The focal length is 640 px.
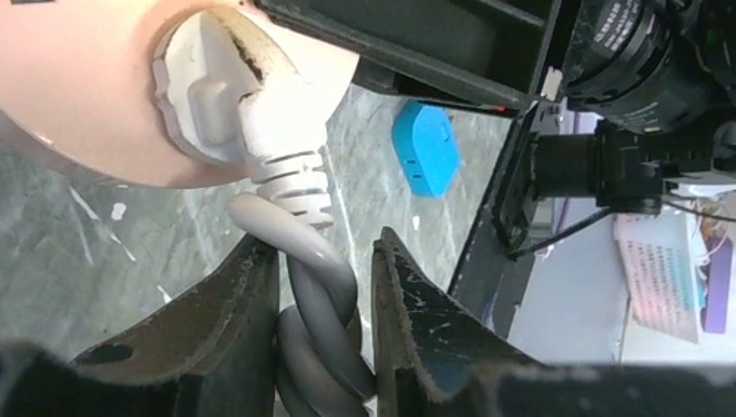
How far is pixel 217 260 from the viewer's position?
0.979ft

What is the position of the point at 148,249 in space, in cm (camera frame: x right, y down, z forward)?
(-9.1, 1.7, 26.5)

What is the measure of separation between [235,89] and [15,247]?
136 millimetres

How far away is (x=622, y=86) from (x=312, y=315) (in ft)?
0.56

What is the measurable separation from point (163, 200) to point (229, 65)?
155 millimetres

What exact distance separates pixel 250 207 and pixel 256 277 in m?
0.02

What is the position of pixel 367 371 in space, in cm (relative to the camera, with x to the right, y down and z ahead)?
(0.0, 3.0, 12.0)

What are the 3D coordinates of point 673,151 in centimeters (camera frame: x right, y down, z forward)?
(13.9, -2.6, 28.9)

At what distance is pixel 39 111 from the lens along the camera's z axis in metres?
0.13

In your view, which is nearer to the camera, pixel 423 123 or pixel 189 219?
pixel 189 219

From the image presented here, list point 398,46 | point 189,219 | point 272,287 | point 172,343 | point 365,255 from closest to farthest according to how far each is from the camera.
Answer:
point 172,343 → point 272,287 → point 398,46 → point 189,219 → point 365,255

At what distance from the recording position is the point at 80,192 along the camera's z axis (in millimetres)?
238

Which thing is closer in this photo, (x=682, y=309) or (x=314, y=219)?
(x=314, y=219)

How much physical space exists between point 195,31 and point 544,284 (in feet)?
2.01

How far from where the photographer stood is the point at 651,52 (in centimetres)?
22.8

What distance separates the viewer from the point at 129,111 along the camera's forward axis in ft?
0.45

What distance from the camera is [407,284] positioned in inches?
4.15

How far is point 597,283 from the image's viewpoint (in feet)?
2.97

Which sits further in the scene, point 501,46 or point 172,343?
point 501,46

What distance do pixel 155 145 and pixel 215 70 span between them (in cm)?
2.4

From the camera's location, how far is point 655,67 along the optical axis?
233 mm

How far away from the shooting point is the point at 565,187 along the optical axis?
0.60m

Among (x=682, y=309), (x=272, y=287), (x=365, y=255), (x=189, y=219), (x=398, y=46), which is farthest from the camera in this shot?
(x=682, y=309)
